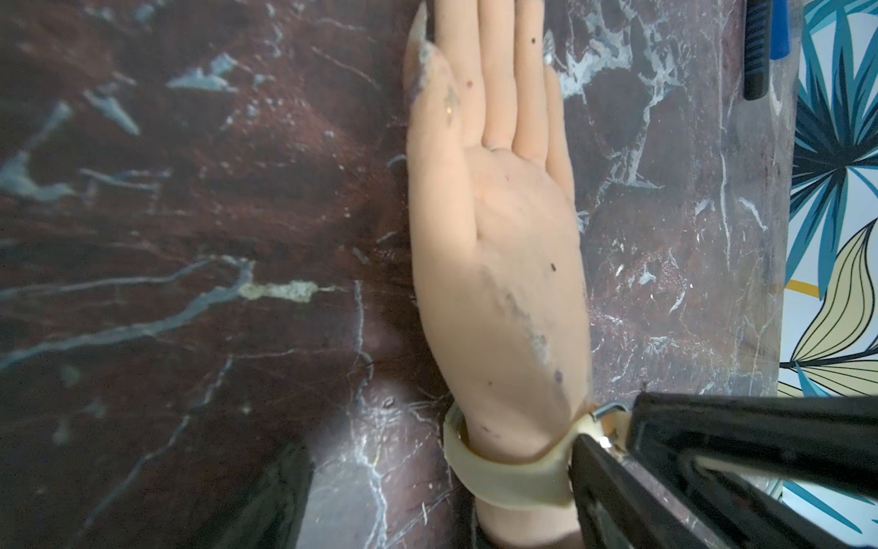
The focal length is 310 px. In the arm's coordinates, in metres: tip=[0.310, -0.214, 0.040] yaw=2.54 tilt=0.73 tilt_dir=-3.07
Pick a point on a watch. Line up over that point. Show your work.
Watch: pixel (508, 480)
Going straight down, the gripper lands at: (398, 414)
Error right in the picture ≈ 0.019 m
Error up in the picture ≈ -0.010 m
Picture right, in the arm's axes = (cos(yaw), sin(yaw)) = (cos(2.54), sin(2.54)) = (-0.824, 0.566)
Picture up, in the arm's axes = (-sin(yaw), cos(yaw)) = (-0.566, -0.824)
Move = error right × picture right + error up × picture up = 0.019 × (-0.824, 0.566) + (-0.010) × (-0.566, -0.824) = (-0.010, 0.019) m
Goal = tip + move = (0.310, -0.214) + (-0.010, 0.019) = (0.300, -0.195) m
Distance to move = √((-0.010)² + 0.019²) = 0.021 m
Already lined up (within 0.02 m)? 0.021 ≥ 0.02, so no
